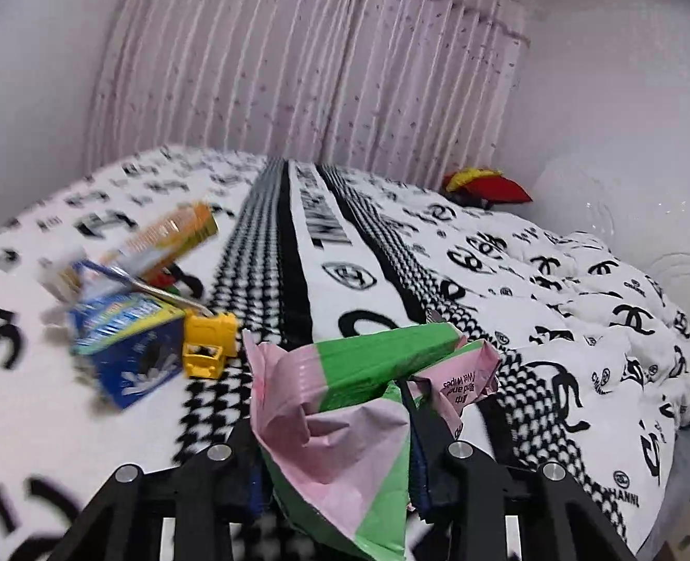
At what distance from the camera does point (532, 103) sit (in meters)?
1.883

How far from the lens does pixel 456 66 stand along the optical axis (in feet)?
6.122

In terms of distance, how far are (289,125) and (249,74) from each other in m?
0.474

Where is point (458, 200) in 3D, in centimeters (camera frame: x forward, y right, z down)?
(204.0, 76.5, -55.7)

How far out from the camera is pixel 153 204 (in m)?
0.503

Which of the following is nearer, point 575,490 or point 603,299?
point 575,490

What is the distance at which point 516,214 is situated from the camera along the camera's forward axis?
1.915m

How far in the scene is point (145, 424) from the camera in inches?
5.87

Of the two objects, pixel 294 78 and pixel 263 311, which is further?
pixel 294 78

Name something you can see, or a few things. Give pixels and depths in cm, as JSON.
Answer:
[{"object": "blue carton", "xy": [131, 354], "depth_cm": 15.7}, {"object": "small yellow box", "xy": [209, 348], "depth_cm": 20.9}, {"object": "pink curtain", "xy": [287, 57], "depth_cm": 171.0}, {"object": "orange box", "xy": [173, 239], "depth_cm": 21.5}]

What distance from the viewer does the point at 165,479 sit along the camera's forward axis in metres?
0.060

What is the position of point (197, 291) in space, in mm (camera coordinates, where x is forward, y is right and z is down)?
(295, -146, 8)

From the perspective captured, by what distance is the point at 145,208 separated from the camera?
1.567 feet

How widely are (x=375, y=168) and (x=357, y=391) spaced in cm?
224.0

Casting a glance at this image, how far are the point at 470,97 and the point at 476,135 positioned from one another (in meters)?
0.311

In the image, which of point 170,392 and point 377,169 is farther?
point 377,169

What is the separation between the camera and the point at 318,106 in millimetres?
1893

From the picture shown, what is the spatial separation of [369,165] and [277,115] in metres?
0.723
